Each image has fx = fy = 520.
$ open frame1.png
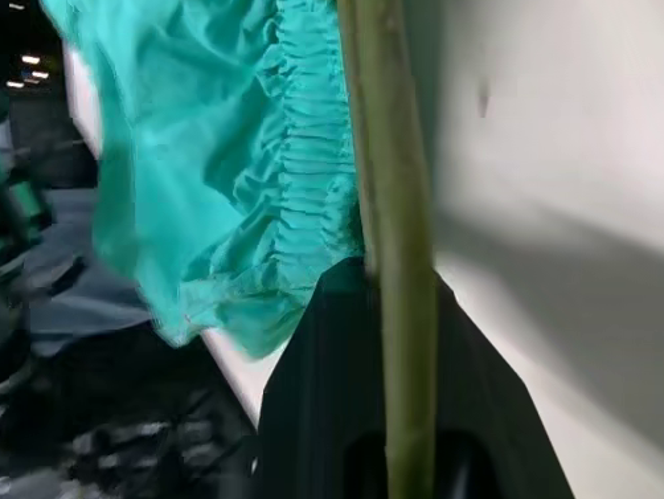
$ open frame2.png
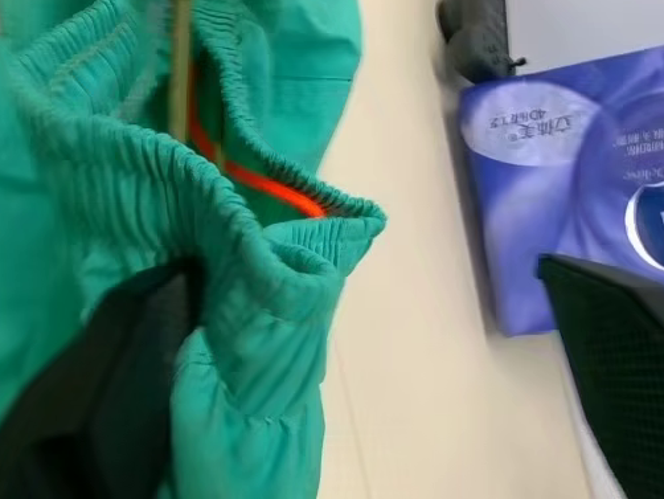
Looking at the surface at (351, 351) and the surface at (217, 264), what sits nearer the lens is the surface at (217, 264).
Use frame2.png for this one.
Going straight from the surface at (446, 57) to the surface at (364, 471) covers 42.7 centimetres.
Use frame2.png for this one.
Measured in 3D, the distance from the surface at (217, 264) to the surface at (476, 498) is 41.9 centimetres.
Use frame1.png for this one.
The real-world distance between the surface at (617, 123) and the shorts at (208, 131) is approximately 8.9 centimetres.
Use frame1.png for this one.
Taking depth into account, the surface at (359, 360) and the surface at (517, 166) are 5.3 centimetres apart.
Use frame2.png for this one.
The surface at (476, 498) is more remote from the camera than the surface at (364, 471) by 9.8 centimetres.
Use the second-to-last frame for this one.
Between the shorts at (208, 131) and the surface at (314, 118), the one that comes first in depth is the surface at (314, 118).
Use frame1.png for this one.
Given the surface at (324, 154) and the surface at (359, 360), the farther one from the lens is the surface at (324, 154).
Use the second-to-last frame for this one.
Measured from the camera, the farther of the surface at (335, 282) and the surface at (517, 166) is the surface at (517, 166).
